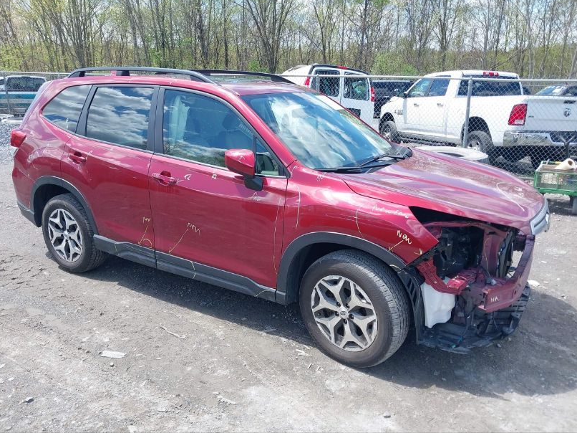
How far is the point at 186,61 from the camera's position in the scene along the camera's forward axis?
26354 mm

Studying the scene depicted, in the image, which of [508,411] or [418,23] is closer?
[508,411]

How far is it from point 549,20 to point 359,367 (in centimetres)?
2724

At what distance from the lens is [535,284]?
4862 mm

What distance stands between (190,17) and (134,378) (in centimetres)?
2527

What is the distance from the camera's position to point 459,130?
10.5m

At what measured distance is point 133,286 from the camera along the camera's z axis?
15.6 feet

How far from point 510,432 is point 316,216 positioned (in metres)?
1.70

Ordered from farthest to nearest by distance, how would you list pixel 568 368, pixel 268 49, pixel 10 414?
pixel 268 49 > pixel 568 368 > pixel 10 414

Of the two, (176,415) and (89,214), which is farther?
(89,214)

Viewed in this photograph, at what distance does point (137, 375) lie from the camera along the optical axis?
3.35 metres

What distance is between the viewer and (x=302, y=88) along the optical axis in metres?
4.63

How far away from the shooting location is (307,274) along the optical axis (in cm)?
351

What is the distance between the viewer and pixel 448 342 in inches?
126

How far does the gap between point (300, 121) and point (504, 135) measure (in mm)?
6641

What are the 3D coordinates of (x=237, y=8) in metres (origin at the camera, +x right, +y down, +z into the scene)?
(-2.66, -10.76, 25.84)

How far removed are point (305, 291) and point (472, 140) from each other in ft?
24.9

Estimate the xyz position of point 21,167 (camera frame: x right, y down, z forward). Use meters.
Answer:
(-2.68, -0.49, 4.99)

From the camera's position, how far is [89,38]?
89.5 feet

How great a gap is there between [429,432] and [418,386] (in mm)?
463

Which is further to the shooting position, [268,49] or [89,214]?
[268,49]

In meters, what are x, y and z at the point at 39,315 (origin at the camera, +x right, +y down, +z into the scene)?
(-2.09, 0.82, 4.15)

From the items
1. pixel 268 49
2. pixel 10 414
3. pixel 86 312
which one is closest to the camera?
pixel 10 414
